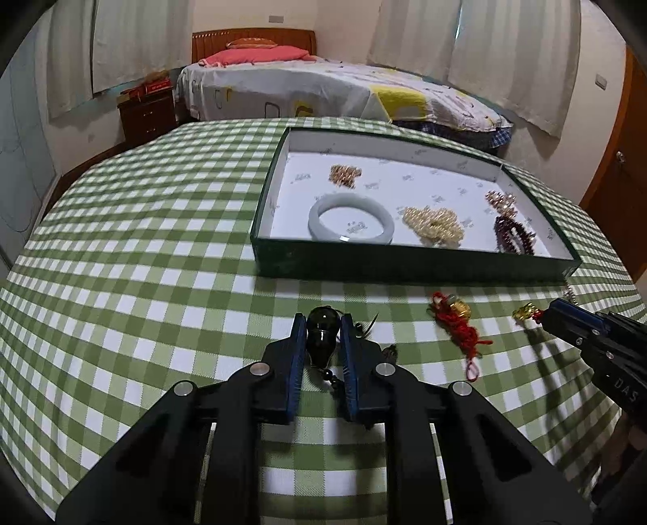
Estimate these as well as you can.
In three-dimensional space, how far apart are point 299,332 and the black bead pendant at 321,337? Answer in cm.
1.6 cm.
Who's farther from the camera here, the dark green tray at 404,265 or the black bead pendant at 321,337?
The dark green tray.
Is the green checked tablecloth at 141,263 further away from the camera than the bed at 323,89?
No.
